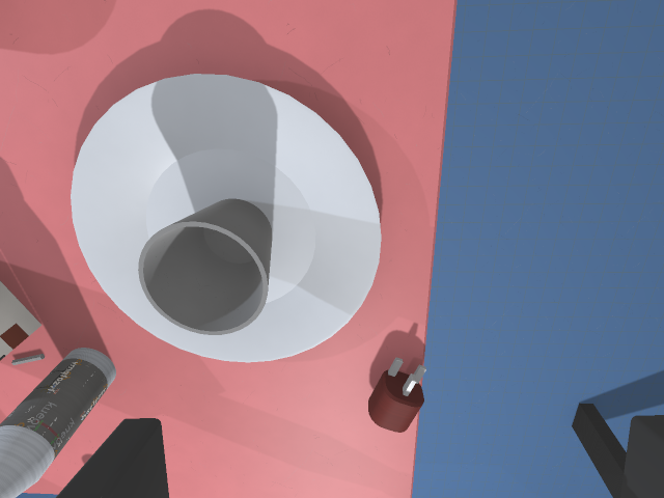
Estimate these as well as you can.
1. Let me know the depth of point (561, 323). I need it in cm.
The camera is 127.8 centimetres from point (561, 323).
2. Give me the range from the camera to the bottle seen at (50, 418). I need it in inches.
About 12.2 inches.
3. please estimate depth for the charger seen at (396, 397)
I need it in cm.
Somewhere near 33.3 centimetres.
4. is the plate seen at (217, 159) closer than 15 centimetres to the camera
No.
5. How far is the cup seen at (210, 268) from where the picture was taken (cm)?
About 30.3 centimetres.
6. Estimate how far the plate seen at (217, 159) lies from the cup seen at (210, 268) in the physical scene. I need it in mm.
Somewhere around 81 millimetres.
